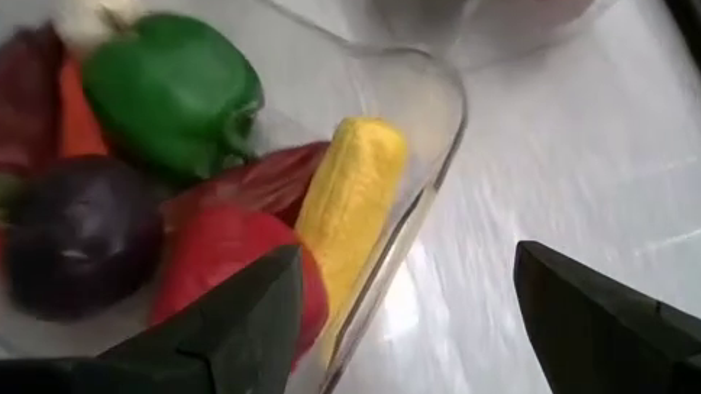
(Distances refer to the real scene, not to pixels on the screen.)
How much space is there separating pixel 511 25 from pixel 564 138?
0.082 m

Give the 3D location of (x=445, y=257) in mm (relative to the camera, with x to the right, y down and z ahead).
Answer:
(56, 35, 276)

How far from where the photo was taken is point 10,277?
0.586 feet

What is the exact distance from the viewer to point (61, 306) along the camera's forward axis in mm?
178

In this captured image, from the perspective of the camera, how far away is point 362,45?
0.320m

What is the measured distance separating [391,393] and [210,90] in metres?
0.178

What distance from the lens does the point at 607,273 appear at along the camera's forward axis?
27.9 cm

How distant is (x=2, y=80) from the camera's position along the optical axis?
0.721 feet

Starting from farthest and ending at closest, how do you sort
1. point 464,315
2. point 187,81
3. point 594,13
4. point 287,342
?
point 594,13 > point 464,315 > point 187,81 > point 287,342

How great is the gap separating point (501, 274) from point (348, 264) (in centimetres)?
10.8

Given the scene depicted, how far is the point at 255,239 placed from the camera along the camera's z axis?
193 millimetres

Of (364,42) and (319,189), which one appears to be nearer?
(319,189)

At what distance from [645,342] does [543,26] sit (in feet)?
0.912

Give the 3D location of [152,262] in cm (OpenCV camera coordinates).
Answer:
(-8.0, 2.7, 19.3)

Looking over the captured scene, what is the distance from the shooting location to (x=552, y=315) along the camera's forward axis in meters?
0.086

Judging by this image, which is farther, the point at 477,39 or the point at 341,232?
the point at 477,39

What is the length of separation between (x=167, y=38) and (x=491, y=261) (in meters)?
0.210

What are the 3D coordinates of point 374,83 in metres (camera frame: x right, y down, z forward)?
(0.016, -0.075, 0.311)

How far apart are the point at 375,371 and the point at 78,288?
0.150m

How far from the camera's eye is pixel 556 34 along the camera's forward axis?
12.25 inches

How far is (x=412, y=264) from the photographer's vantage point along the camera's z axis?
0.897 feet

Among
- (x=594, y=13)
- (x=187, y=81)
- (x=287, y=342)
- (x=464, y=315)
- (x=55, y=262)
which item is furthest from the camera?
(x=594, y=13)

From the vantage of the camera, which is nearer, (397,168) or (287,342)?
(287,342)
